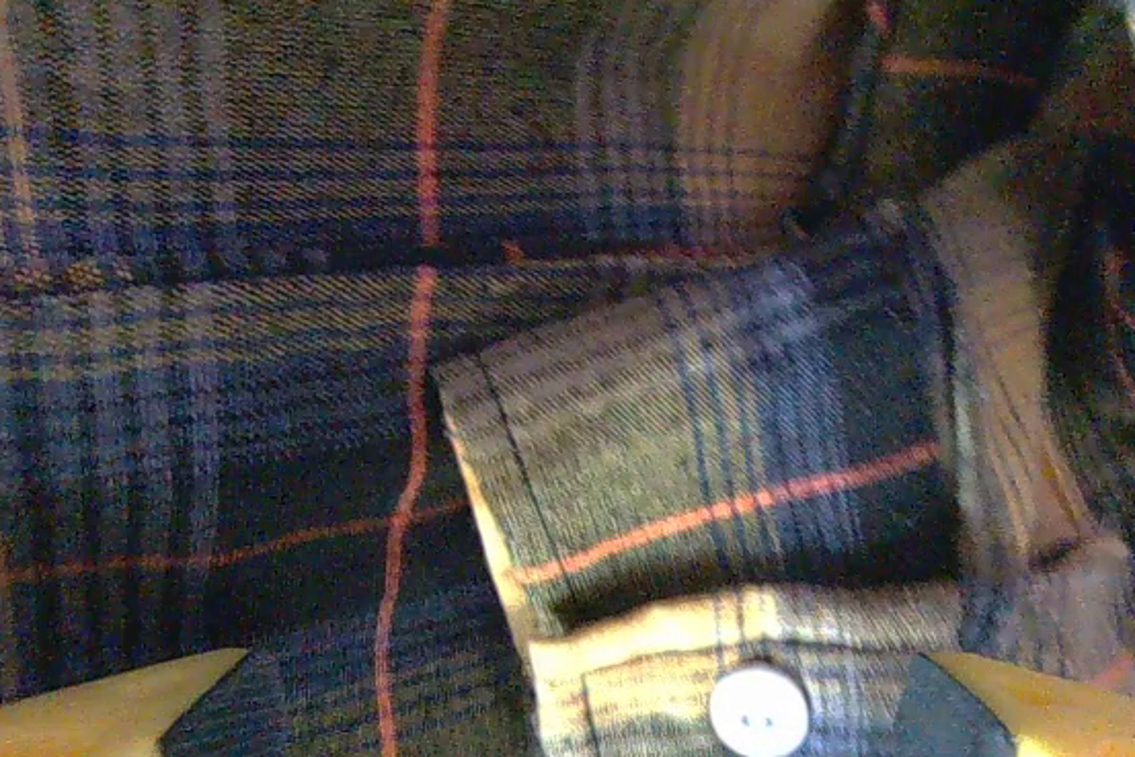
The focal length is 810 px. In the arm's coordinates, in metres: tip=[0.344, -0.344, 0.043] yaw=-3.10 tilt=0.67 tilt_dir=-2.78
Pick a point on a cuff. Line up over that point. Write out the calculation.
Cuff: at (715, 515)
Where the gripper would land: (545, 604)
Offset right in the image ≈ 0.018 m
Offset up in the image ≈ 0.011 m
Image right, in the arm's axes = (cos(yaw), sin(yaw)) = (cos(-3.10), sin(-3.10)) = (-0.999, -0.042)
Image up, in the arm's axes = (-sin(yaw), cos(yaw)) = (0.042, -0.999)
Move = offset right × image right + offset up × image up = 0.018 × (-0.999, -0.042) + 0.011 × (0.042, -0.999) = (-0.018, -0.012) m
Target = tip + move = (0.344, -0.344) + (-0.018, -0.012) = (0.326, -0.356) m
Distance to move = √((-0.018)² + (-0.012)²) = 0.022 m
Lined up before the move (within 0.02 m)? 0.022 ≥ 0.02, so no
